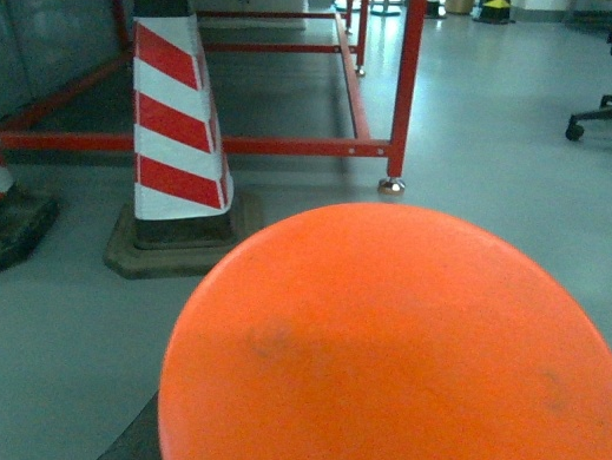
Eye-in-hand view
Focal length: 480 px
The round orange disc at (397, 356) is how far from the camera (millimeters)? 75 millimeters
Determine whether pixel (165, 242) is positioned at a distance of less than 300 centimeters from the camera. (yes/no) Yes
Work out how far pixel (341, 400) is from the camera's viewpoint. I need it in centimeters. 7.2 centimeters
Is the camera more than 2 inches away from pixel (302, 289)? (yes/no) Yes
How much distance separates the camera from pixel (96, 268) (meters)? 1.065 meters
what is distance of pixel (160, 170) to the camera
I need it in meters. 1.005 meters
